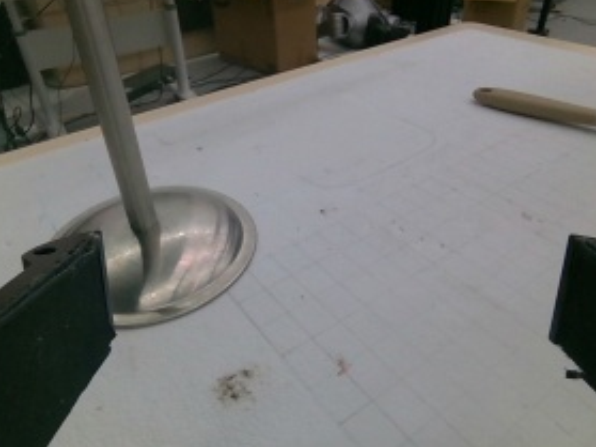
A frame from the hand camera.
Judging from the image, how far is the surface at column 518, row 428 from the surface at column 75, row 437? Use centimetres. About 20.5 cm apart.
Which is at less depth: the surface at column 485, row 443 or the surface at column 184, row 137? The surface at column 485, row 443 is closer to the camera.
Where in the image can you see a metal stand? column 195, row 249
